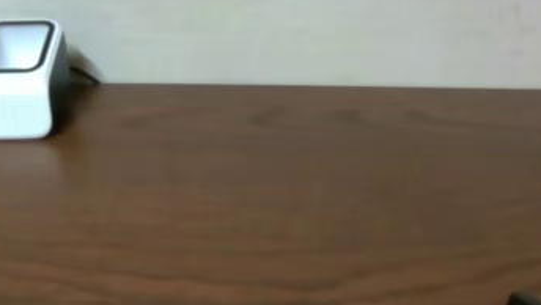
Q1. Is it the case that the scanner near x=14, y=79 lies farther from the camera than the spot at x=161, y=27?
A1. no

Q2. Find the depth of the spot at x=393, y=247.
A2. 0.367 metres

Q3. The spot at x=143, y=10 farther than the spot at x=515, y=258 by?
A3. 0.205 metres

